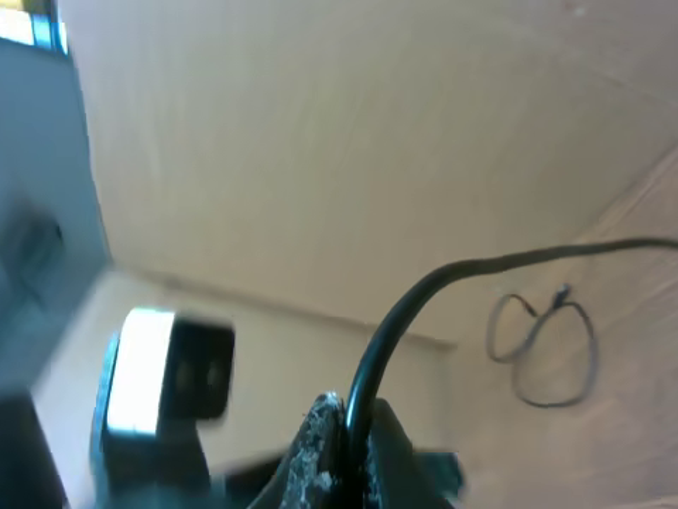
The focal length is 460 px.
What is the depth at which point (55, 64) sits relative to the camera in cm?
248.7

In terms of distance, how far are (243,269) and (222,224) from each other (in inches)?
5.21

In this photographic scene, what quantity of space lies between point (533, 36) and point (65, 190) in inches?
132.24

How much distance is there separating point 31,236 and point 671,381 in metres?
4.120

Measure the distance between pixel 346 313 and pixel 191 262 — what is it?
1.093 ft

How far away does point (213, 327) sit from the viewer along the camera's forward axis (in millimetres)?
198

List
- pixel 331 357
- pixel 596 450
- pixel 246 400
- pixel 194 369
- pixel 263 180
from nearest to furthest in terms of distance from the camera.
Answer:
pixel 194 369, pixel 596 450, pixel 263 180, pixel 246 400, pixel 331 357

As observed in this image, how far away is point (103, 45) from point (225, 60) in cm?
15.1

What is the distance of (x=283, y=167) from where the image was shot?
0.680m

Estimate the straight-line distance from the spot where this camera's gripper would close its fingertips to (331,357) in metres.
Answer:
0.944

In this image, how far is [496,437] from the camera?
2.671ft

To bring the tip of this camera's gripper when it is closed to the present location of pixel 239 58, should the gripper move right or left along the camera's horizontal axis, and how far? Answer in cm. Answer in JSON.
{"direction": "left", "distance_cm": 12.3}

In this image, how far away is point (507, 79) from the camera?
52.2cm

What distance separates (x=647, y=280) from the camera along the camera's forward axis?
0.556m

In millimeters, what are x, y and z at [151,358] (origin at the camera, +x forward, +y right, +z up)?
(178, -71, -40)

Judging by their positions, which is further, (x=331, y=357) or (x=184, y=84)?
(x=331, y=357)

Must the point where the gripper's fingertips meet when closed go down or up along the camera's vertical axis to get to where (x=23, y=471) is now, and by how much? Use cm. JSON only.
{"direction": "down", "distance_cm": 5.2}

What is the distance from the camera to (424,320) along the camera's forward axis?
960mm

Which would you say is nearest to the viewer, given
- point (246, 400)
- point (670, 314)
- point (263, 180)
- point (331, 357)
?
point (670, 314)

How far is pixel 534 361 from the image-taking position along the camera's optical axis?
746 millimetres

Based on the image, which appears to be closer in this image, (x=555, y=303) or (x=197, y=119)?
(x=197, y=119)

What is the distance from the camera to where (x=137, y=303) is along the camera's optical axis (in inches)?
39.94

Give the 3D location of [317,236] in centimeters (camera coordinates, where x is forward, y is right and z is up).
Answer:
(79.6, -3.7, 3.1)

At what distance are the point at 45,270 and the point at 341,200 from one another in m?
3.807

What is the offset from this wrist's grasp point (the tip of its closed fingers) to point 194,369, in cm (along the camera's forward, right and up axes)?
(9.1, -6.3, -1.2)

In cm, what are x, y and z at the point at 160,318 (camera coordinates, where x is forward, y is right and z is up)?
(18.2, -6.9, -2.5)
